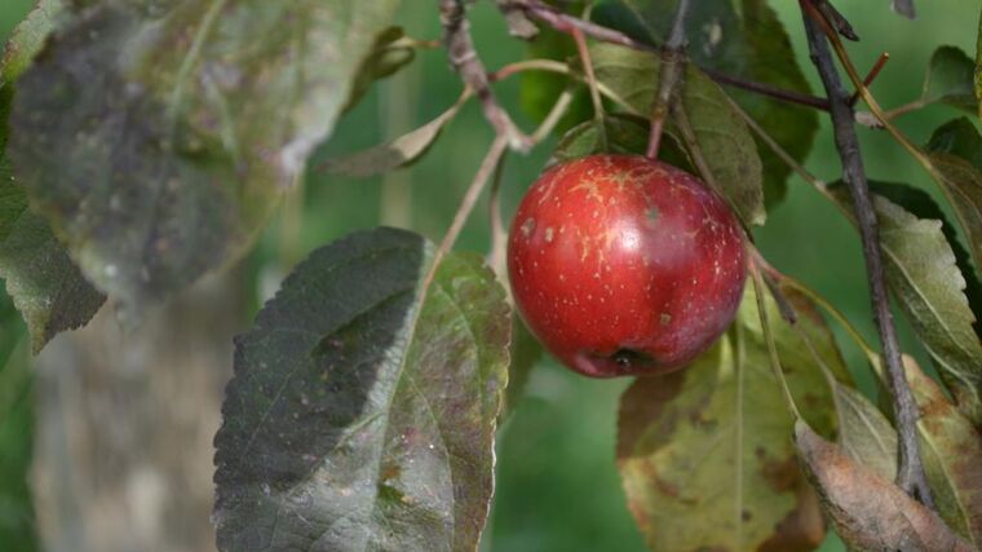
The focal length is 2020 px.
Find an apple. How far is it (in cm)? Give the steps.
Pixel: (624, 264)
Endpoints: (511, 230), (738, 300)
Size in pixels = √((738 − 511)² + (300 − 230)²) = 238 px
True size ≈ 5.5 cm
Depth = focal length × true size / size in pixels = 2020 × 5.5 / 238 = 46.7 cm
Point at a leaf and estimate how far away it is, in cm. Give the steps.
Pixel: (702, 116)
Endpoints: (597, 44), (765, 212)
Size in pixels = √((765 − 597)² + (212 − 44)²) = 238 px
True size ≈ 5.4 cm
Depth = focal length × true size / size in pixels = 2020 × 5.4 / 238 = 45.8 cm
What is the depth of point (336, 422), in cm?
44.8
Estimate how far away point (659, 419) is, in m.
0.53
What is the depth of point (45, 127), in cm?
36.0
